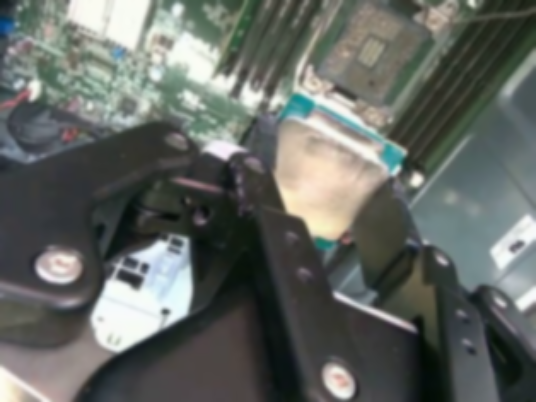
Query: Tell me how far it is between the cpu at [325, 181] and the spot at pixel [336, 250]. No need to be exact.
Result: 26 cm.
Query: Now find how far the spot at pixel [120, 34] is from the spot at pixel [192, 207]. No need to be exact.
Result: 21 cm.
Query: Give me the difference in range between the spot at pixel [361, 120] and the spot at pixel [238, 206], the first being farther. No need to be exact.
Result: 20 cm.
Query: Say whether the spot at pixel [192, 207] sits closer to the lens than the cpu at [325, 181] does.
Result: Yes.
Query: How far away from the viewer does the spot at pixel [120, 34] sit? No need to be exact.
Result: 28 cm.
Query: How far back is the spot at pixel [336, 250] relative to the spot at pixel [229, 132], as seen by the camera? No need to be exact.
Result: 8 cm.
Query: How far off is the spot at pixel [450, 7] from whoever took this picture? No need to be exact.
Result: 26 cm.
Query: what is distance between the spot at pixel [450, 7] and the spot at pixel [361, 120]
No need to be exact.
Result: 9 cm.
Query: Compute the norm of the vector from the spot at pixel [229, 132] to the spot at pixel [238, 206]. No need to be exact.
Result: 23 cm.
